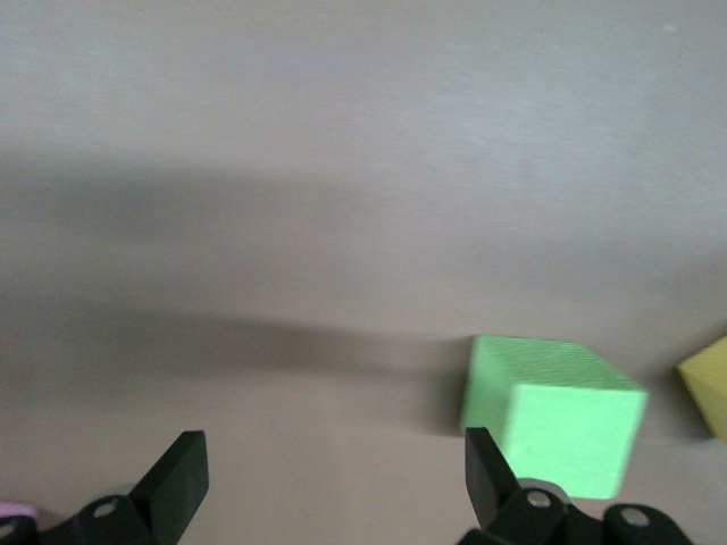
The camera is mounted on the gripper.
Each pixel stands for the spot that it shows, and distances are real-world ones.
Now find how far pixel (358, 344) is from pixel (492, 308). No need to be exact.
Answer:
Around 8 centimetres.
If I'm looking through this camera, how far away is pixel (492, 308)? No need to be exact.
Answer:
I'd say 25 centimetres.
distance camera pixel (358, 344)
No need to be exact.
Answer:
Looks like 25 centimetres.
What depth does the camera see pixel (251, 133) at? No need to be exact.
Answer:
22 centimetres or so.
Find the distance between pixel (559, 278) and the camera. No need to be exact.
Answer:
The depth is 24 centimetres.
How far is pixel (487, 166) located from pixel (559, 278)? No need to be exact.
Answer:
It's about 8 centimetres.
